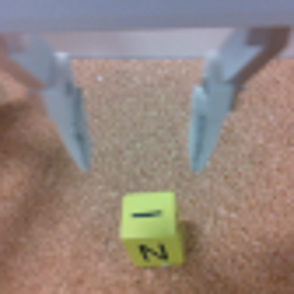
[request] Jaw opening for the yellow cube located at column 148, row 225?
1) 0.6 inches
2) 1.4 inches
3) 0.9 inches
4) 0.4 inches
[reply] 2
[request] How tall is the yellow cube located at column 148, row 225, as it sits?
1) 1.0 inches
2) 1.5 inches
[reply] 2
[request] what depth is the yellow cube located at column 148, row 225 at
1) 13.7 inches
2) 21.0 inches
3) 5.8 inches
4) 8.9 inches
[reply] 4
